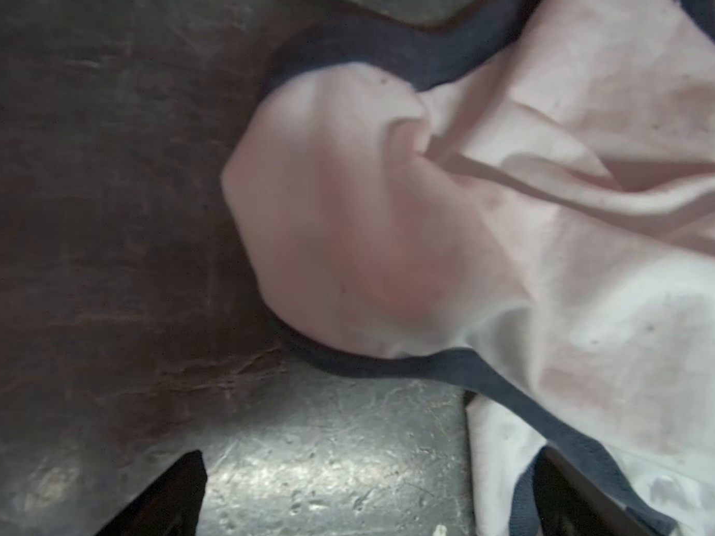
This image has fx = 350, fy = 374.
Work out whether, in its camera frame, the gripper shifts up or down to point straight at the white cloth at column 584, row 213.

Up

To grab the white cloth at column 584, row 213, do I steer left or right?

Right

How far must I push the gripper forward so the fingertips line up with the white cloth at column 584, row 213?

46 millimeters

